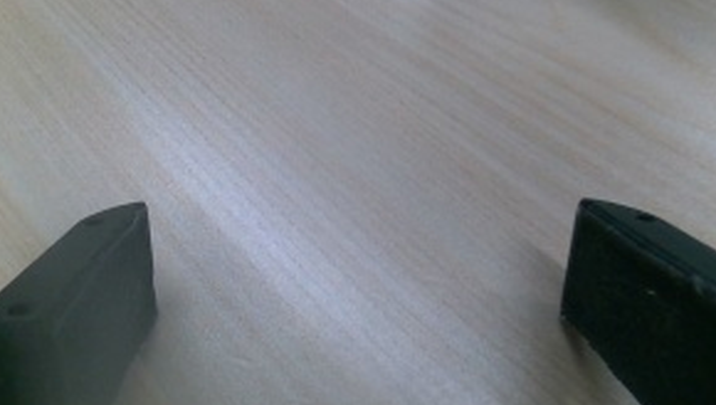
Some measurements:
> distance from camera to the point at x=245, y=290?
0.105 metres
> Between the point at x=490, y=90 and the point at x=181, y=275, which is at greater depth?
the point at x=490, y=90
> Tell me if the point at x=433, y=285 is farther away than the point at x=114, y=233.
yes
